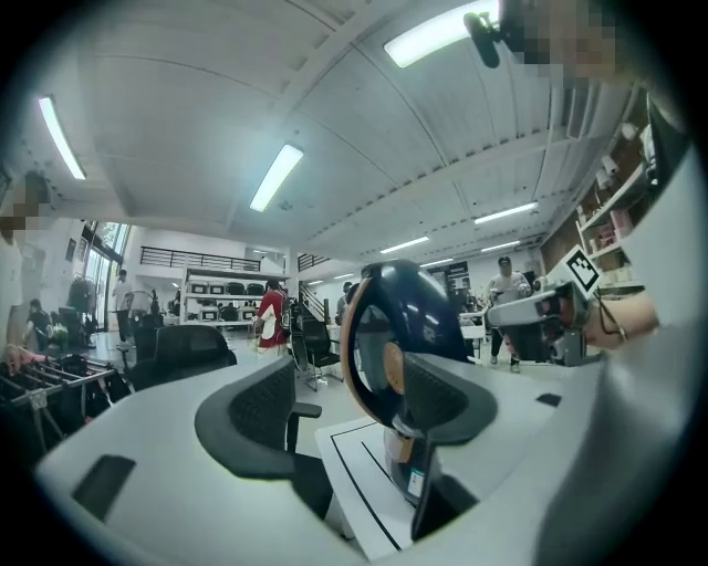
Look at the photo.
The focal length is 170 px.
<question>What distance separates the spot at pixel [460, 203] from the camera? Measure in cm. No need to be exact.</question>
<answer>271</answer>
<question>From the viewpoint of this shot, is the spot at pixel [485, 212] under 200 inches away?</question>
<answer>yes</answer>
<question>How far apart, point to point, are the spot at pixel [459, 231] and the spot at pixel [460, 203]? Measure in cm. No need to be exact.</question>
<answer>144</answer>
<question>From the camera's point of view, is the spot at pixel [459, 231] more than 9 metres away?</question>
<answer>no</answer>
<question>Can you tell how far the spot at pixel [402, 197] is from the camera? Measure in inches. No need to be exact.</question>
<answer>93</answer>
